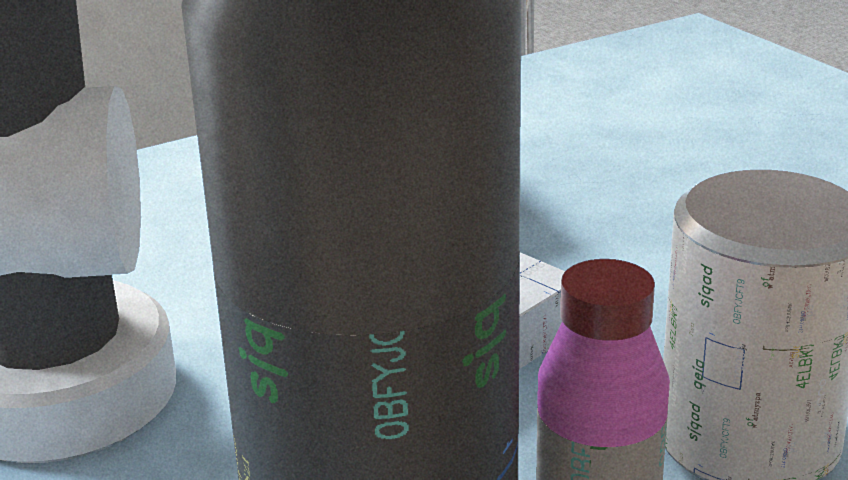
The can at column 758, row 327 vs the spot at pixel column 331, row 355: is the first one nearer the camera?
(A) Yes
(B) No
-> B
Which has the larger depth value, the bottle at column 603, row 379 or the spot at pixel column 325, row 82?
(A) the spot at pixel column 325, row 82
(B) the bottle at column 603, row 379
-> B
Distance from camera to the spot at pixel column 336, row 78: does it exceed 20 cm?
(A) No
(B) Yes
-> B
Find the distance between the spot at pixel column 718, row 270 and the camera.
(A) 47.5 cm
(B) 26.6 cm
-> A
